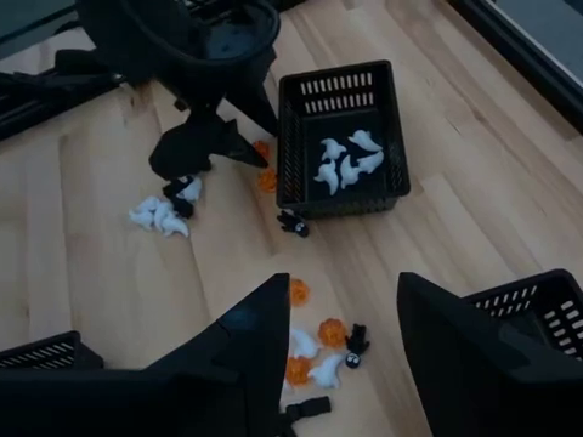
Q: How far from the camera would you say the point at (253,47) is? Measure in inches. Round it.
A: Around 12 inches
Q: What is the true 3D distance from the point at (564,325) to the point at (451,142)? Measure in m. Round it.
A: Around 0.20 metres
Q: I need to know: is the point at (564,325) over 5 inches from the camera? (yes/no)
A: Yes
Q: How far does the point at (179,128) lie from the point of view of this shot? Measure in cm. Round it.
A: Around 35 centimetres
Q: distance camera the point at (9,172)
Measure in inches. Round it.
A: Around 20 inches
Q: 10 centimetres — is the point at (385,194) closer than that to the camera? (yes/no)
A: No
